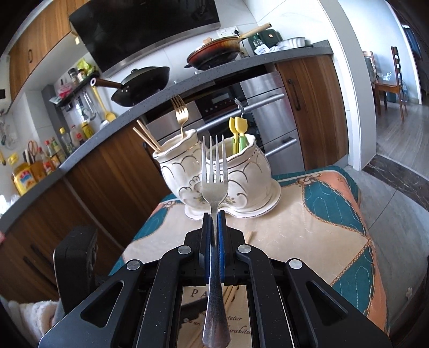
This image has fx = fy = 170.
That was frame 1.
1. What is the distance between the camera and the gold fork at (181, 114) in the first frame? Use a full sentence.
The range from the camera to the gold fork at (181, 114) in the first frame is 28.7cm.
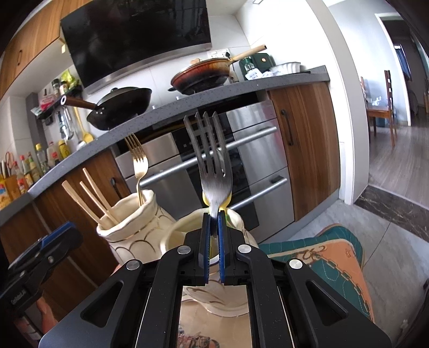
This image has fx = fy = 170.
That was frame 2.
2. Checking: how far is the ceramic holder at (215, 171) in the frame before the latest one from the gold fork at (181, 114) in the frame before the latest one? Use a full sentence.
distance from the ceramic holder at (215, 171) in the frame before the latest one to the gold fork at (181, 114) in the frame before the latest one is roughly 17.4cm
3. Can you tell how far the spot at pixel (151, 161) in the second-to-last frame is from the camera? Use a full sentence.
The depth at the spot at pixel (151, 161) in the second-to-last frame is 60.1cm.
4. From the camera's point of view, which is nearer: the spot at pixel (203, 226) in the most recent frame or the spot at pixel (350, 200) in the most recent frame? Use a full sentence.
Between the spot at pixel (203, 226) in the most recent frame and the spot at pixel (350, 200) in the most recent frame, the one more in the foreground is the spot at pixel (203, 226) in the most recent frame.
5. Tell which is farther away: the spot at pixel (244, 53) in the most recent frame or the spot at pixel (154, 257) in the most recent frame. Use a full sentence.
Seen from the camera, of the spot at pixel (244, 53) in the most recent frame and the spot at pixel (154, 257) in the most recent frame the further one is the spot at pixel (244, 53) in the most recent frame.
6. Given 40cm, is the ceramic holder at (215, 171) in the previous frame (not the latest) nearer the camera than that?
yes
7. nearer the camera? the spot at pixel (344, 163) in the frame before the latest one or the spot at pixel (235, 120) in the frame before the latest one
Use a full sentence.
In the depth comparison of the spot at pixel (344, 163) in the frame before the latest one and the spot at pixel (235, 120) in the frame before the latest one, the closer one is the spot at pixel (235, 120) in the frame before the latest one.
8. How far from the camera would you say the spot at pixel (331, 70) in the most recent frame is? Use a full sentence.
The spot at pixel (331, 70) in the most recent frame lies at roughly 54.3cm from the camera.
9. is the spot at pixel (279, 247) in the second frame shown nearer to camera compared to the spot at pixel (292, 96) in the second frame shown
yes
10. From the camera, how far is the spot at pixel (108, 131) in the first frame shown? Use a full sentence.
The spot at pixel (108, 131) in the first frame shown sits 49.4cm from the camera.
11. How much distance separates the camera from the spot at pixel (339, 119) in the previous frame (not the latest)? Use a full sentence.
The camera is separated from the spot at pixel (339, 119) in the previous frame (not the latest) by 72.1cm.
